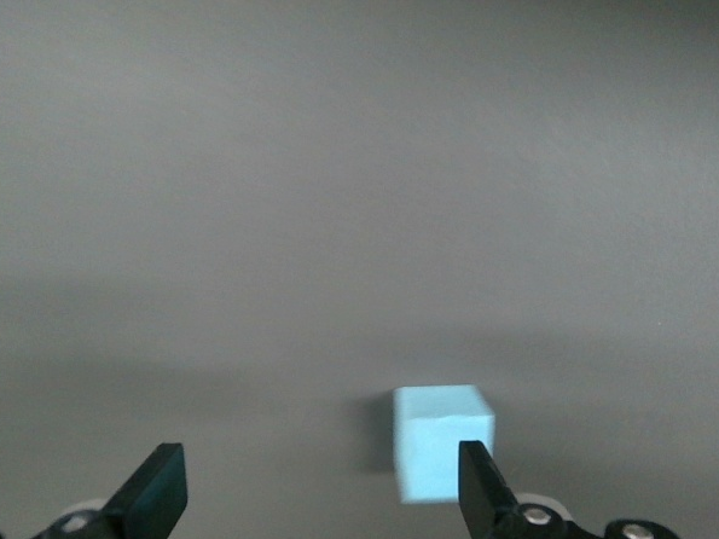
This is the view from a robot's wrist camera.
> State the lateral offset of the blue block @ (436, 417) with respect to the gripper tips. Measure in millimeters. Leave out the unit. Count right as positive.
66
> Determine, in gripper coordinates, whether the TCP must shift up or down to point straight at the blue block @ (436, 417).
down
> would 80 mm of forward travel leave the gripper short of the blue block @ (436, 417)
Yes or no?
Yes.
